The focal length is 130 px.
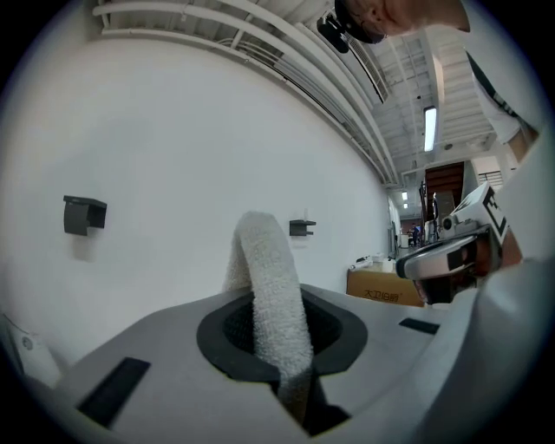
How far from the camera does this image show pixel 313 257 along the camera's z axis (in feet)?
3.429

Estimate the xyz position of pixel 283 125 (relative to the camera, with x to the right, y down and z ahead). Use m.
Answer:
(0.053, -0.841, 1.006)

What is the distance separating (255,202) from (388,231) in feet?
14.582

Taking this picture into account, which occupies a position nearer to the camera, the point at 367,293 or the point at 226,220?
the point at 226,220

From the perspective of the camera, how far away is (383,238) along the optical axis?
282.8 centimetres

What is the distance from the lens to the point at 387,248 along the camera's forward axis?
3074mm

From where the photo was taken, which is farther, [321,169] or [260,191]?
[321,169]

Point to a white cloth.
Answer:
(276, 298)

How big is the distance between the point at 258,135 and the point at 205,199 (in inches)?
23.73

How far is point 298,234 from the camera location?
0.950 m

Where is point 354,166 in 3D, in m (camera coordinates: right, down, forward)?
(1.293, -0.895, 1.919)

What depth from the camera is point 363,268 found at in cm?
132.8

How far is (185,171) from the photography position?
1.815 feet

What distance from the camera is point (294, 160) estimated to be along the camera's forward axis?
1028mm

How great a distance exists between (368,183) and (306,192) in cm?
220.0

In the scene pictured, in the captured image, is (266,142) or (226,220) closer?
(226,220)

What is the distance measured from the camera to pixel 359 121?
4.755 ft

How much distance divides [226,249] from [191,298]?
1.011 feet
